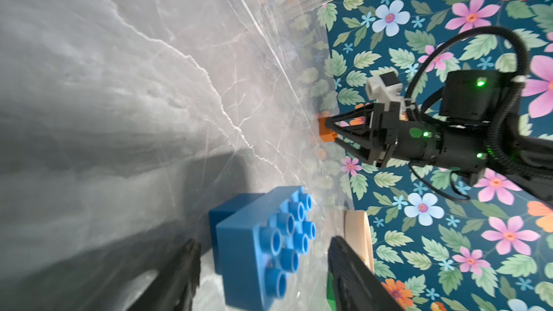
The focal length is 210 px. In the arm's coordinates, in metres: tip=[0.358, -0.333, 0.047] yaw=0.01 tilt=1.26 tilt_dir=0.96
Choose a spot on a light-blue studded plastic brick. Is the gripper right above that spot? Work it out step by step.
Light-blue studded plastic brick: at (261, 251)
Where the gripper would land: (269, 246)
Offset right in the image ~ -0.018 m
Offset up in the image ~ 0.000 m
Image right, in the arm's axes = (cos(yaw), sin(yaw)) = (cos(0.01), sin(0.01)) = (1.000, 0.010)
Image up, in the arm's axes = (-sin(yaw), cos(yaw)) = (-0.010, 1.000)
Move = offset right * image right + offset up * image up = -0.018 * (1.000, 0.010) + 0.000 * (-0.010, 1.000) = (-0.018, 0.000) m
New position = tip + move = (0.358, -0.333) + (-0.018, 0.000) = (0.340, -0.333) m
Distance to move = sqrt((-0.018)**2 + 0.000**2) = 0.018 m
Lined up (within 0.02 m)? 0.018 < 0.02, so yes
